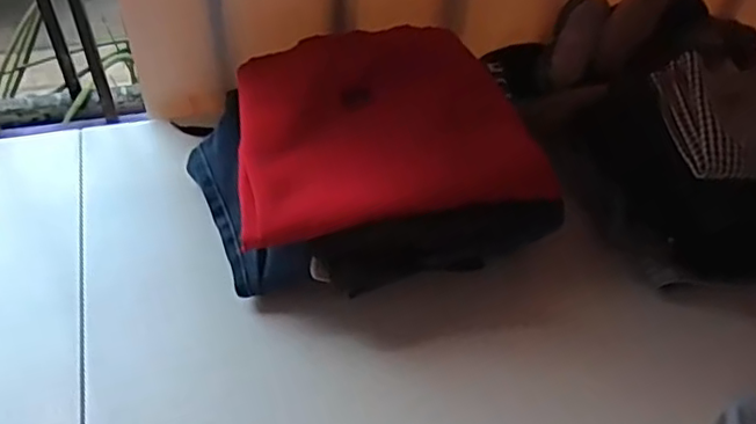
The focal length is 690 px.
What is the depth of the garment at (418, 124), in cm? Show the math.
Endpoints: (239, 238), (558, 183)
Actual size ≈ 26.3 cm
Size in the image = √((558 − 239)² + (238 − 183)²) = 324 px
Distance from the camera = focal length × actual size / size in the image = 690 × 26.3 / 324 = 56.0 cm
